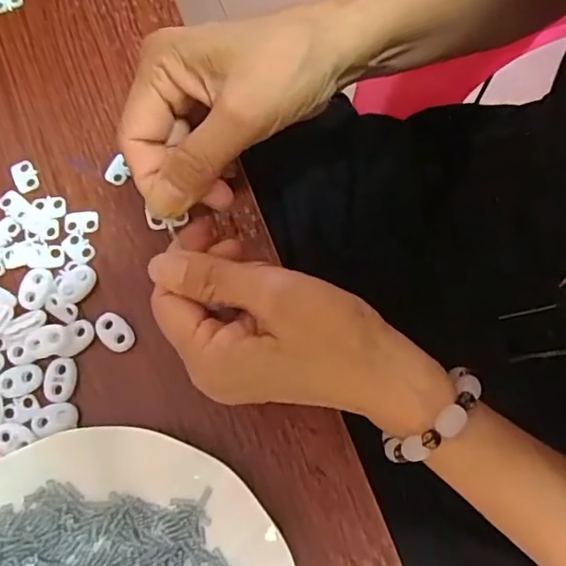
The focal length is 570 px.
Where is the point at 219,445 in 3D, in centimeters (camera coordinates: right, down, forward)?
(-3.2, 8.3, 29.7)

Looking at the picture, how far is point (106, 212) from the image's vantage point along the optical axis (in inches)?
12.91

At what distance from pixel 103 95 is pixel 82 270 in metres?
0.11

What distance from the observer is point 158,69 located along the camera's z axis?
0.25 meters

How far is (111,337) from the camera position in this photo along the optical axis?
30.6 cm

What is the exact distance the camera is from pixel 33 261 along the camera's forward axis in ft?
1.04

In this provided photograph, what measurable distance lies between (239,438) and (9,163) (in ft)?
0.68

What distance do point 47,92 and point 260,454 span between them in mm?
248

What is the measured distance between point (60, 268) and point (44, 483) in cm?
11.1

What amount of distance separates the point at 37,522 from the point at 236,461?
9.7cm

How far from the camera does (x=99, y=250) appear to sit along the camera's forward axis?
32.3 cm

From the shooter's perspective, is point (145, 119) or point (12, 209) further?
point (12, 209)

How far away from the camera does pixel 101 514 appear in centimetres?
28.3

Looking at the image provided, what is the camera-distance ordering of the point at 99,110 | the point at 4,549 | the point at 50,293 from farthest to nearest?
the point at 99,110
the point at 50,293
the point at 4,549

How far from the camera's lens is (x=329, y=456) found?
29.9cm

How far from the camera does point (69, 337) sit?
12.01 inches

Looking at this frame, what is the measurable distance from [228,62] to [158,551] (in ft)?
0.75

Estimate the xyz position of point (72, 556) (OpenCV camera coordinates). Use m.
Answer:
(-0.100, 0.129, 0.280)

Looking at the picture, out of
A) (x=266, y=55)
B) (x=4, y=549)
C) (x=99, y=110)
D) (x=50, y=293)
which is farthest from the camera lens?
(x=99, y=110)

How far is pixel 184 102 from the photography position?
0.850ft

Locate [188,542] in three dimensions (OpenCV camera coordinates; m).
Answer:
(-0.045, 0.123, 0.278)

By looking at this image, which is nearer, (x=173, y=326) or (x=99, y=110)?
(x=173, y=326)
